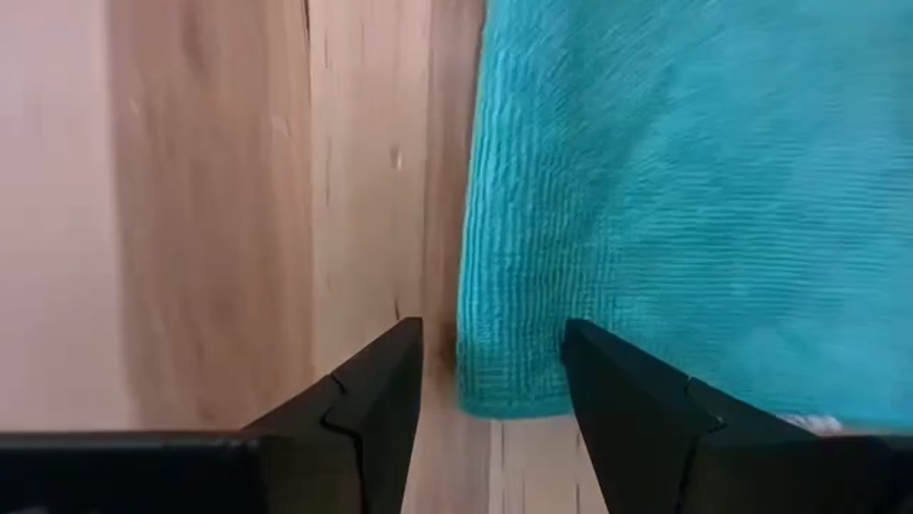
Question: For alignment with the teal towel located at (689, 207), what lateral step should the arm take in inches? Positive means right.
Answer: 1.9

Question: How far back from the lens is the teal towel in inches?
Answer: 4.6

Question: wrist cam says up or down from the gripper axis for the teal towel?
Answer: up

